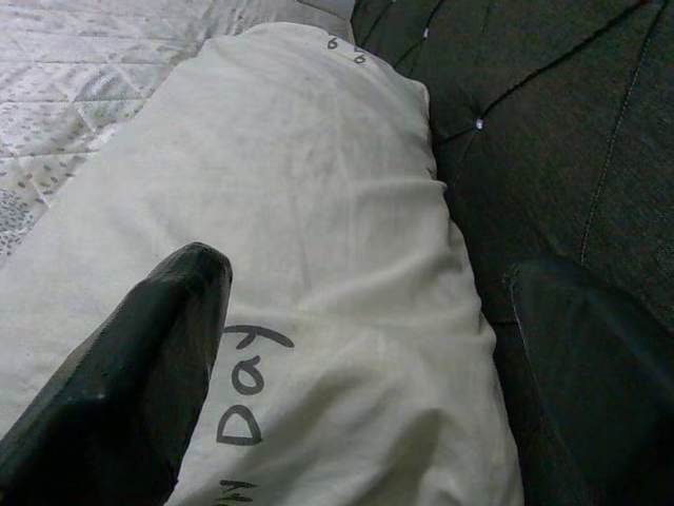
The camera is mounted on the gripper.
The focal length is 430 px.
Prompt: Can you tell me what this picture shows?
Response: Two dark gripper fingers are open over a white pillow with dark lettering, which lies on a quilted patterned cover beside a dark tufted fabric surface.

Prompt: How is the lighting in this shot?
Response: The lighting is rather dim, with the dark areas on the right in shadow.

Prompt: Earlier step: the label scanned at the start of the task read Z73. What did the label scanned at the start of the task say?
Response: Z73

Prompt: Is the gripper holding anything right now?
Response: No, it looks empty

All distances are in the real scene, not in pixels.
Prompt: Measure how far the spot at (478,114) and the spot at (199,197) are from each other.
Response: 35.0 centimetres

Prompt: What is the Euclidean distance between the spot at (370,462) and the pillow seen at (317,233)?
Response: 13.2 centimetres

